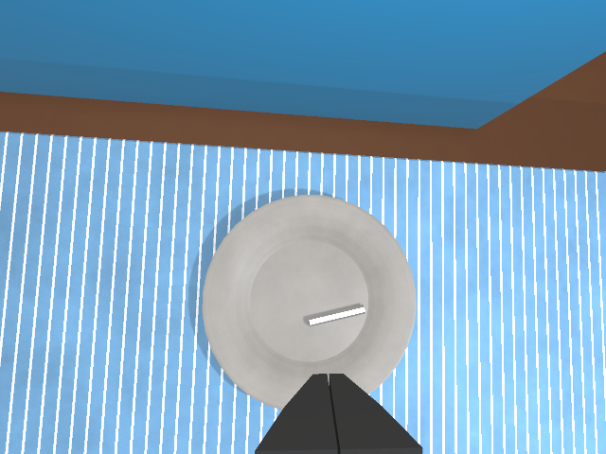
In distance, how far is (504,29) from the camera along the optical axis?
85.2 centimetres

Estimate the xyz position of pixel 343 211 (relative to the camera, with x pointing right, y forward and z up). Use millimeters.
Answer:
(41, 448, 16)

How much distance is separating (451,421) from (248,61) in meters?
0.852

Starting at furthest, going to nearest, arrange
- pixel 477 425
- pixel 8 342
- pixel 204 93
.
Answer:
pixel 204 93, pixel 477 425, pixel 8 342

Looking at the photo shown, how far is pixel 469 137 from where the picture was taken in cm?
141.6

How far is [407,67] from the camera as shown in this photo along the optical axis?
101.8cm

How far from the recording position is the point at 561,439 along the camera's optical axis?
473 mm

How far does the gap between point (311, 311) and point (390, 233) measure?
11.4cm

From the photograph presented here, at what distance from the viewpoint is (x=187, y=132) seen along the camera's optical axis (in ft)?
4.237

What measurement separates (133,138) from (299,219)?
98.9 cm

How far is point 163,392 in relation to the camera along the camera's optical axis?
0.422 meters

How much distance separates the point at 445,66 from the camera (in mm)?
1008

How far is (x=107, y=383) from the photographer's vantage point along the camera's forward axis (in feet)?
1.363

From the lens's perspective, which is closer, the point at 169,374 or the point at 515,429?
the point at 169,374

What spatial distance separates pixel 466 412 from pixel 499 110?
1.036 meters

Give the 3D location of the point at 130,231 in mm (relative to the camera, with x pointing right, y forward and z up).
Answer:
(-171, 432, -4)

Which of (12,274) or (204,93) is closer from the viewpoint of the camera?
(12,274)
